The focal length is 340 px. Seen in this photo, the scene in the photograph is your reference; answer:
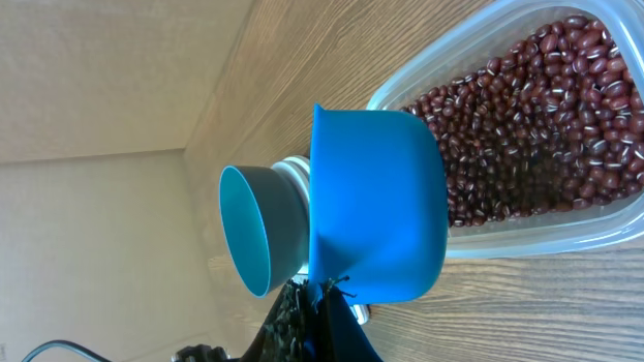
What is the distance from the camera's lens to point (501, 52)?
0.183 metres

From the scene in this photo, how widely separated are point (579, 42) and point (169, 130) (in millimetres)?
965

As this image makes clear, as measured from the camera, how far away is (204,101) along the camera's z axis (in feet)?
2.680

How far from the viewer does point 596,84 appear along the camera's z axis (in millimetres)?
148

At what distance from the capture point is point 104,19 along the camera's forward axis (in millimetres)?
469

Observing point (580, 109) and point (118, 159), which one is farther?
point (118, 159)

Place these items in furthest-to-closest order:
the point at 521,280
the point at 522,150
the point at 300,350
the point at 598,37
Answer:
1. the point at 521,280
2. the point at 522,150
3. the point at 598,37
4. the point at 300,350

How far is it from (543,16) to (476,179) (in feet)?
0.313

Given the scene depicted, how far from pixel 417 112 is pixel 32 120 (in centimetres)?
81.8

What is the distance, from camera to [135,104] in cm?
74.1

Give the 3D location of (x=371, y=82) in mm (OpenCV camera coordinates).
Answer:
(49, -97, 327)

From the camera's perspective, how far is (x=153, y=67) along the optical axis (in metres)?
0.620

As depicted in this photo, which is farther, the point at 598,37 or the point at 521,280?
the point at 521,280

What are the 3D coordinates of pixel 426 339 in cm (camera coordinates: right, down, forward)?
(10.1, 15.4, 32.5)

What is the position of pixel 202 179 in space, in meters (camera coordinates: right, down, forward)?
(-0.355, -0.005, 0.989)

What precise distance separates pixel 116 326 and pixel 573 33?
46.64 inches

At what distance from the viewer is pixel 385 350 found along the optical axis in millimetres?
383

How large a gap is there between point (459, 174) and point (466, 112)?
0.040 m

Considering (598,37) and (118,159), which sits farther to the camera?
(118,159)

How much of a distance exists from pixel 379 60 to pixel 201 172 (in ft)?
2.605

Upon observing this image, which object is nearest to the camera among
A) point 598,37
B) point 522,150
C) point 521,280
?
point 598,37

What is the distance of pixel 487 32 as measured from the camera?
0.166 metres

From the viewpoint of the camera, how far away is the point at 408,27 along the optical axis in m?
0.280
